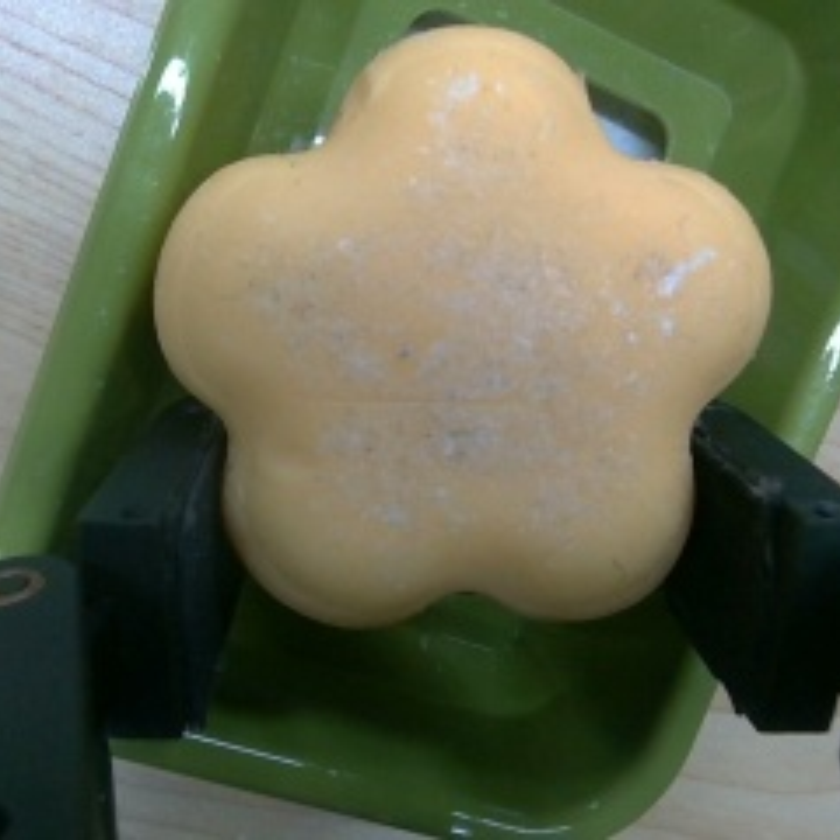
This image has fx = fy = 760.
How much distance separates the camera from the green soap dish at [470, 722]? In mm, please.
115 mm

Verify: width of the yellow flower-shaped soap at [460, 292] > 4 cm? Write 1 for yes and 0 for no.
1

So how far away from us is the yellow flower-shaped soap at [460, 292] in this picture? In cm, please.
7.2 cm

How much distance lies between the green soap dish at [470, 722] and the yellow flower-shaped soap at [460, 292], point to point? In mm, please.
73 mm

